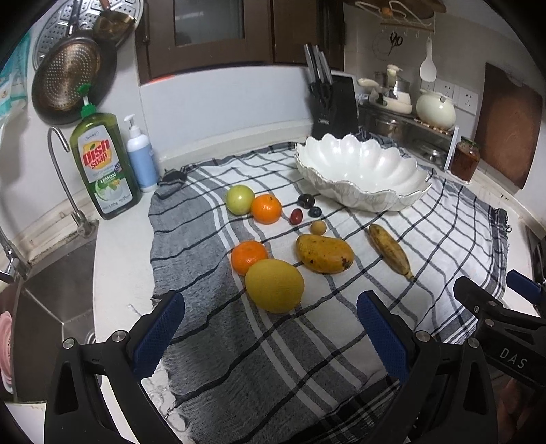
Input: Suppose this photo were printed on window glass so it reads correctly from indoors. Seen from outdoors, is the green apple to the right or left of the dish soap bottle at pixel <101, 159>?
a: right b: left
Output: b
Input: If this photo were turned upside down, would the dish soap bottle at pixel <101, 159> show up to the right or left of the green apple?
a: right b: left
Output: a
